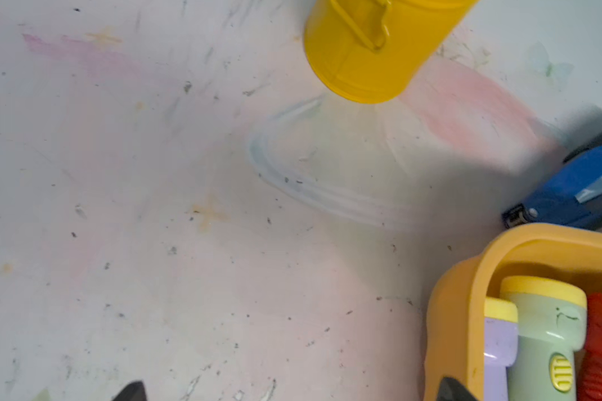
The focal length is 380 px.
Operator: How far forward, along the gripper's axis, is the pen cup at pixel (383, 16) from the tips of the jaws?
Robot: 156 millimeters
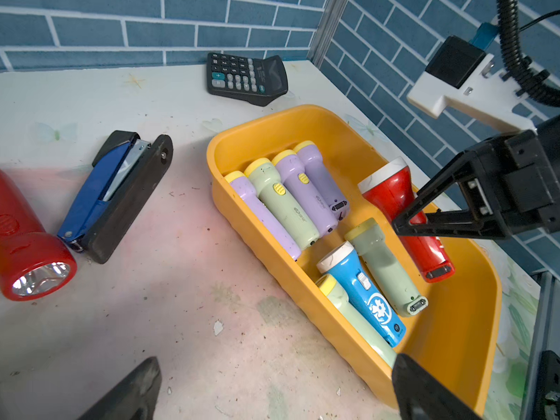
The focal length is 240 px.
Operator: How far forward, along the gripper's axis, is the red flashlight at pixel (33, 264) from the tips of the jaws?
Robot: 81 millimeters
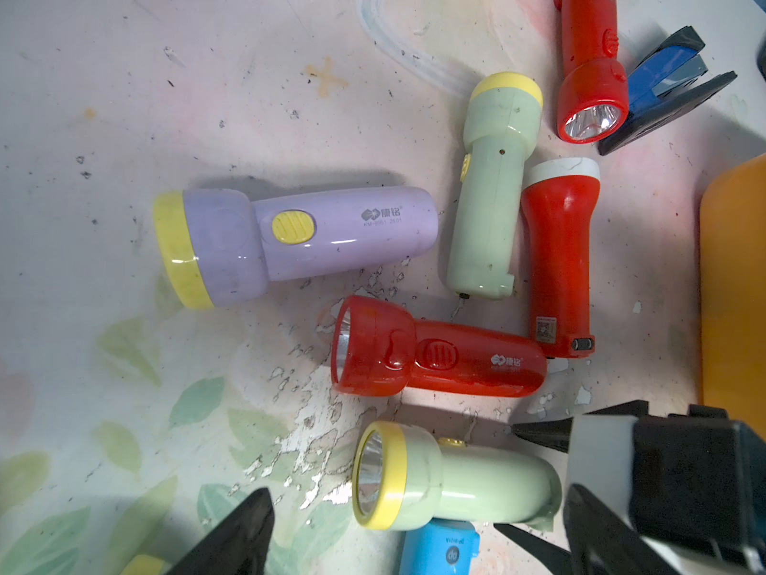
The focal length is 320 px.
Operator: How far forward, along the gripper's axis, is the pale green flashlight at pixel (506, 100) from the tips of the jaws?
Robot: 152 millimeters
